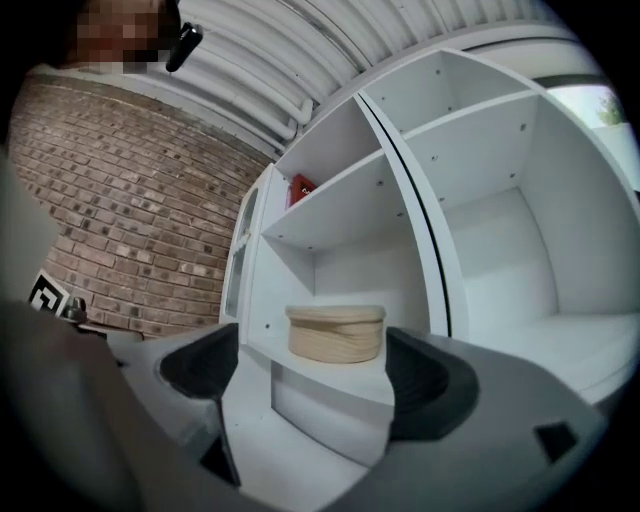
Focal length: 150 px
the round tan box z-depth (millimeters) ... 220
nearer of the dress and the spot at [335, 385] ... not in the image
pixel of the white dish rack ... white dish rack not visible
